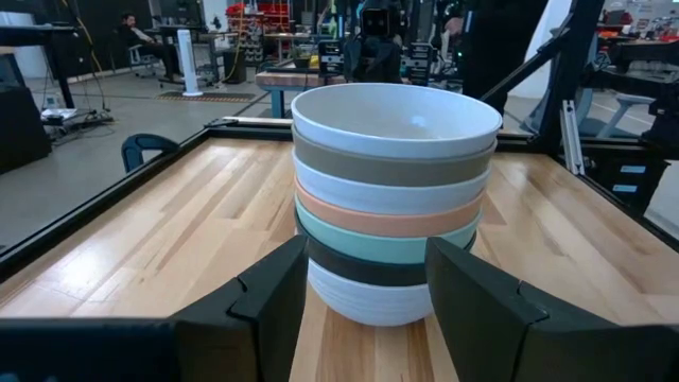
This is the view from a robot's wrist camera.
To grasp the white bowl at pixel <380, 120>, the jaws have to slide right.
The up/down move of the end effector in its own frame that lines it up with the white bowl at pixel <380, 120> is 1.0 centimetres up.
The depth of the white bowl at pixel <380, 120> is 32.2 centimetres.
